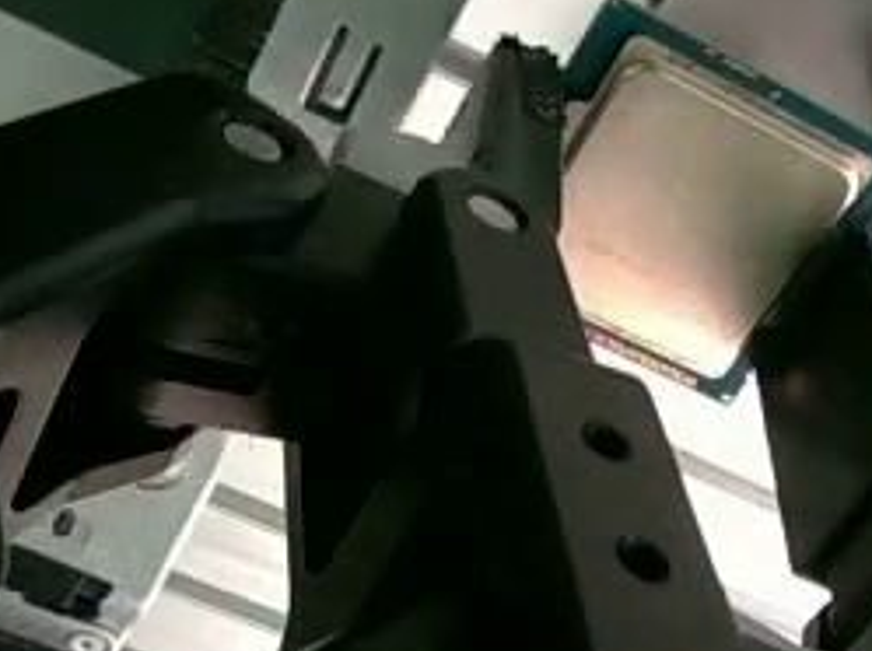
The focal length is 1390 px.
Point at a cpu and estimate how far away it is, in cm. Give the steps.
Pixel: (691, 204)
Endpoints: (616, 342), (763, 75)
Apparent size = sqrt((763 - 616)^2 + (342 - 75)^2) = 305 px
True size: about 3.3 cm
Depth = focal length * true size / apparent size = 1390 * 3.3 / 305 = 15.0 cm
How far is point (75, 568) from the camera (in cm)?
19.5
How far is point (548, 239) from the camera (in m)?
0.114
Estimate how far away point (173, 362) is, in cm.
10.7
